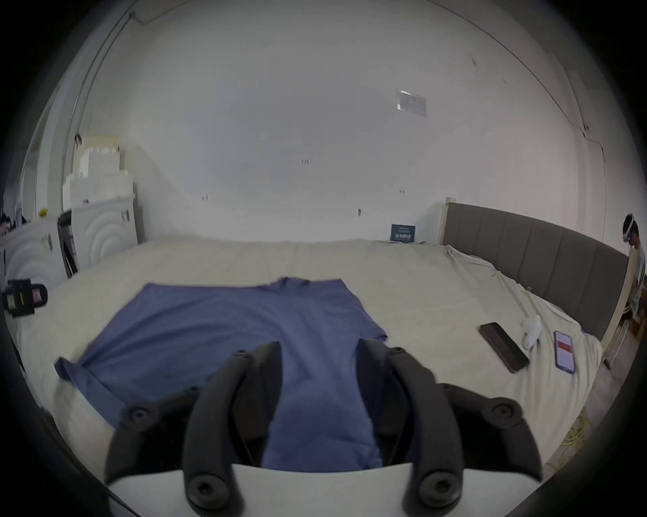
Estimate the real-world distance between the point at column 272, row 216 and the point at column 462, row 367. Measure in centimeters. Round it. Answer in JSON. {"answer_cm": 112}
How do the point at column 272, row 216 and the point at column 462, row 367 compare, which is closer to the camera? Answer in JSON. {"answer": "point at column 462, row 367"}
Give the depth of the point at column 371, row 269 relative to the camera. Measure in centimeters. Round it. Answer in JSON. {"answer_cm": 70}
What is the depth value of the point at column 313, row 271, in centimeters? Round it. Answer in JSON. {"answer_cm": 66}
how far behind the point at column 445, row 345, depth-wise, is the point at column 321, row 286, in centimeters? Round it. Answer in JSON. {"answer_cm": 23}
